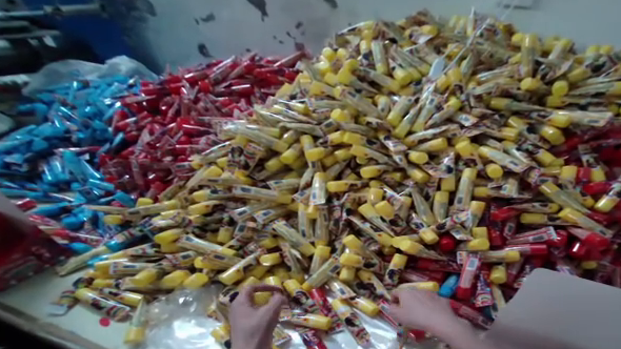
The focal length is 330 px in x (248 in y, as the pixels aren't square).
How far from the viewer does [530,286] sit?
10.69 inches

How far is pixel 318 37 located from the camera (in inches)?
50.56

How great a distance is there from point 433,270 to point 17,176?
1170mm

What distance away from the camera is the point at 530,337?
0.283 metres

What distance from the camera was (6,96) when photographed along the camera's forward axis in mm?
1533

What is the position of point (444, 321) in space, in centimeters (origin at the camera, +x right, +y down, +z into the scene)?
(15.2, 21.9, 31.7)

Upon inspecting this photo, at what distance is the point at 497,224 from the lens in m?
0.572

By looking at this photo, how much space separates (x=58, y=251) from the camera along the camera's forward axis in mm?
785

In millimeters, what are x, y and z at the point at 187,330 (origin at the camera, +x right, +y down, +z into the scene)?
(-205, 337, 519)

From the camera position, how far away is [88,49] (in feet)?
5.352

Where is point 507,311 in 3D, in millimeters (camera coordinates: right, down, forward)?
(215, 194, 295)

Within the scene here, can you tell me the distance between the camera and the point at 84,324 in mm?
586

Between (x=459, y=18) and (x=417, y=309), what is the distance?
0.970m

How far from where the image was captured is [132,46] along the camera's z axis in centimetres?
168.7
